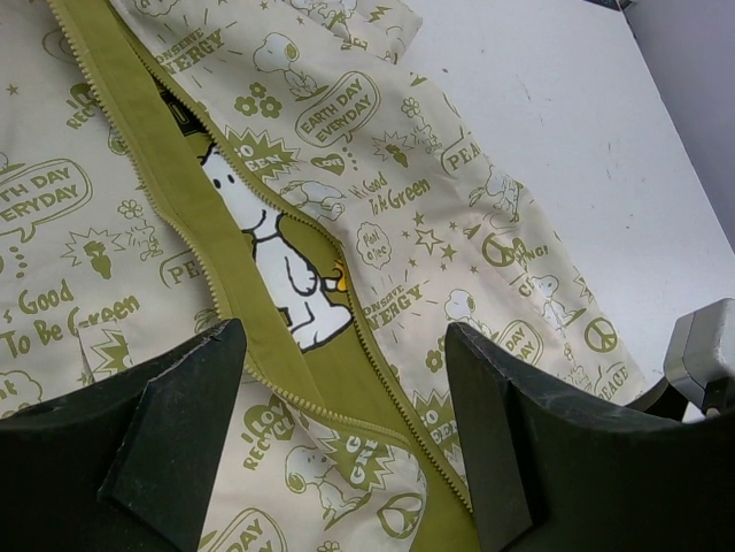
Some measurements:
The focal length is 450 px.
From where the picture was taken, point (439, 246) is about 38.6 cm away.
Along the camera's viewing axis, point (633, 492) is 5.3 cm out.
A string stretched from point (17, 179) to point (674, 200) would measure 67.2 cm.
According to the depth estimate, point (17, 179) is 25.8 cm from the camera.
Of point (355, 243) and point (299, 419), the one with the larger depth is point (355, 243).
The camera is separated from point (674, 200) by 56.4 cm.
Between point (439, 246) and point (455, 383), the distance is 26.1 cm.
